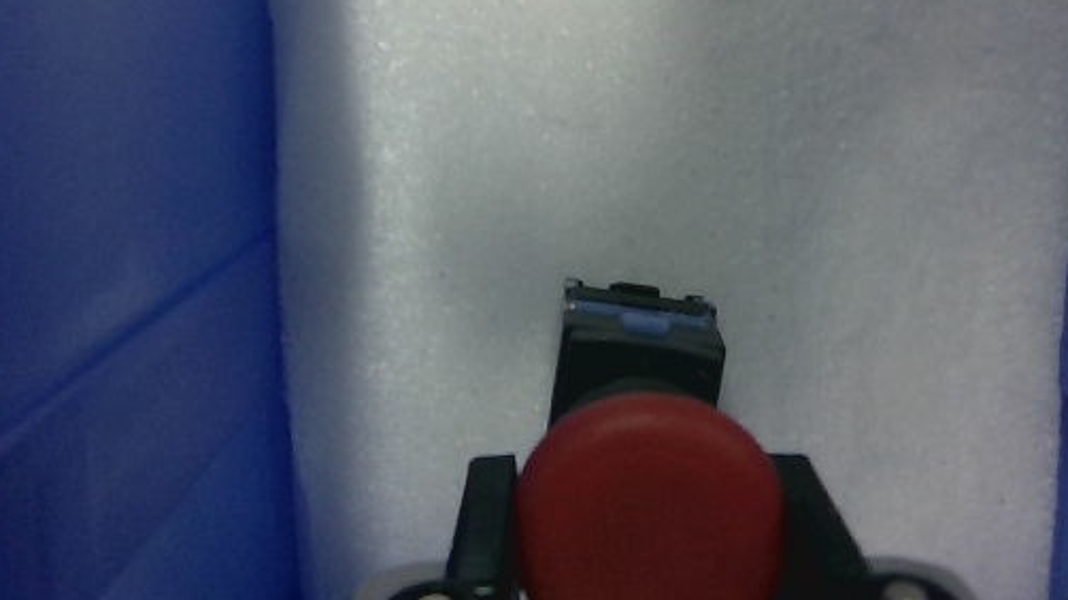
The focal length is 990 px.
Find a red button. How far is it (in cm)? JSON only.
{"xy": [647, 492], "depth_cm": 14.3}
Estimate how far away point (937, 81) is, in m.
0.231
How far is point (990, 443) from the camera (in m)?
0.239
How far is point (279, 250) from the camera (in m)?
0.230
